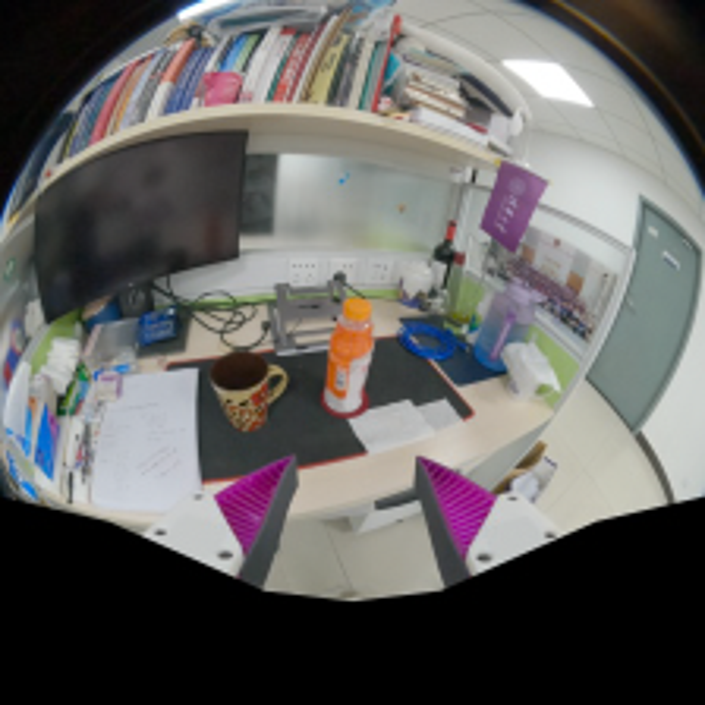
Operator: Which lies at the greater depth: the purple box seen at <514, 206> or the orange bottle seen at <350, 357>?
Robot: purple box
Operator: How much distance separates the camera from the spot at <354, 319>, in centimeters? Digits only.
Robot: 37.0
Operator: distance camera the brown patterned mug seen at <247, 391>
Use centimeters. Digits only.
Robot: 34.0
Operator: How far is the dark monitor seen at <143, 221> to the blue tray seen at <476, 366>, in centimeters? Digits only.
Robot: 83.8
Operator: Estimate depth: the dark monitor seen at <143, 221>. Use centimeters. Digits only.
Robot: 38.8
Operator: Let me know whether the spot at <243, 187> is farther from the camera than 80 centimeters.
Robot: no
